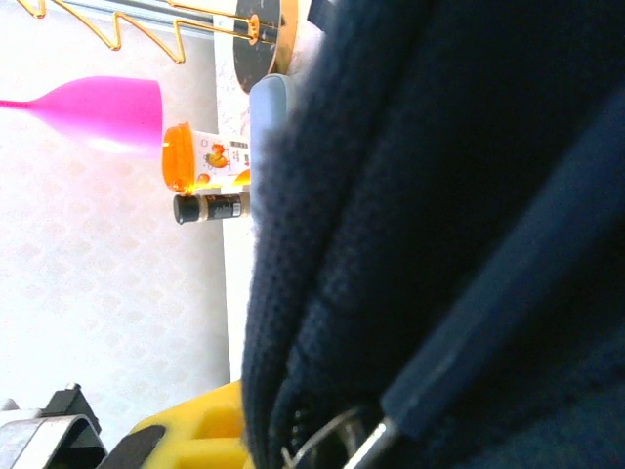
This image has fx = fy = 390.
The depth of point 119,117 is 38.1 centimetres.
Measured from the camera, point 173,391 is 74.5 centimetres away.
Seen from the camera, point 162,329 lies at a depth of 72.6 centimetres.
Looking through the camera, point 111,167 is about 66.3 centimetres away.
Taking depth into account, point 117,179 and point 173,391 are 41.5 centimetres apart.
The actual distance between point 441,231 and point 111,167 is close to 72.5 centimetres.
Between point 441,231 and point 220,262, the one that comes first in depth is point 441,231.
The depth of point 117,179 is 66.9 centimetres.
